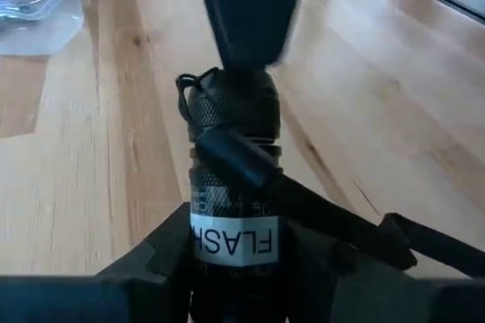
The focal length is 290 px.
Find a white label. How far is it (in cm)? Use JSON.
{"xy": [235, 242], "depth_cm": 7.1}
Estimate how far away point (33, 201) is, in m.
0.161
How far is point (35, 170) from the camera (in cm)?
17.6
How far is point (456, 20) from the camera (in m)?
0.283
